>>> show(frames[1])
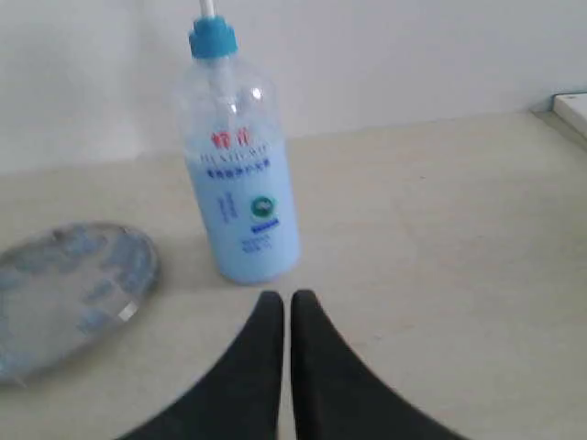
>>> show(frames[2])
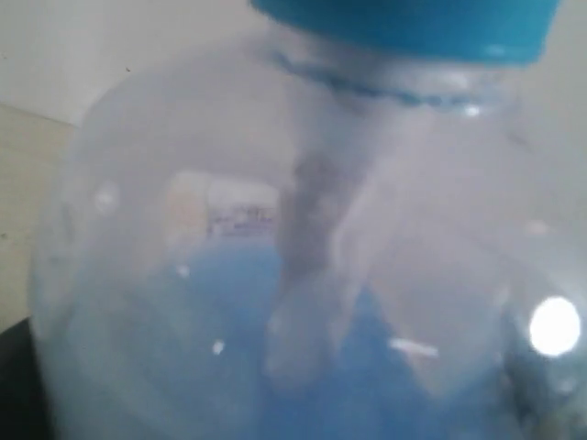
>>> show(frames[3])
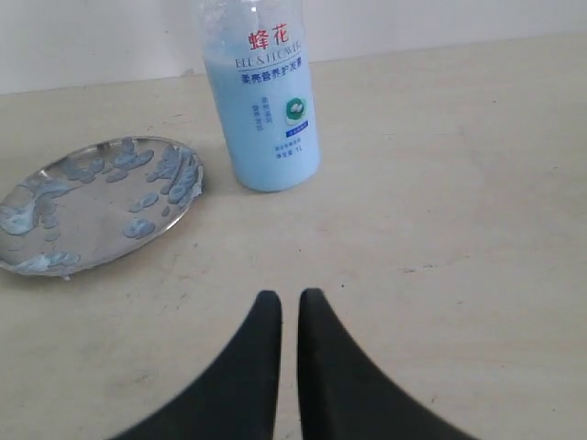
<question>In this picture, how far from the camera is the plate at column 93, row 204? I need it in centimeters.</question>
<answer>45.1</answer>
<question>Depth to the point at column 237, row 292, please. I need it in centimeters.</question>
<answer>34.0</answer>
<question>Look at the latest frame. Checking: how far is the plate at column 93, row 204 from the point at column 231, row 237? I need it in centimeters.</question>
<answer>16.1</answer>
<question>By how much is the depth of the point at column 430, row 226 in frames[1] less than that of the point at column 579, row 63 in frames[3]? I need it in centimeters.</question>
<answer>7.4</answer>
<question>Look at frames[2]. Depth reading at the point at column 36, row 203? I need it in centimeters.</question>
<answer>32.0</answer>
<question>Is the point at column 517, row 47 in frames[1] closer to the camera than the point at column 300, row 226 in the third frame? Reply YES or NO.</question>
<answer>NO</answer>
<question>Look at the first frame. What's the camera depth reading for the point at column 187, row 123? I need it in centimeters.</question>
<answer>35.7</answer>
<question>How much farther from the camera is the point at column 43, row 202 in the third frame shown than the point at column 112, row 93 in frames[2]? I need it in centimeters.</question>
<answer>6.7</answer>
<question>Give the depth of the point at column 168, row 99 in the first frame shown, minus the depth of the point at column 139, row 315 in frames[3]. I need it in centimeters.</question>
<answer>32.4</answer>
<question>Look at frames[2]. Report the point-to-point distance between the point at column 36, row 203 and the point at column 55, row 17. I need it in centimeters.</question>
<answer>16.0</answer>
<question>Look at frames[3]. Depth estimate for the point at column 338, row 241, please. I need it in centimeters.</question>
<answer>36.7</answer>
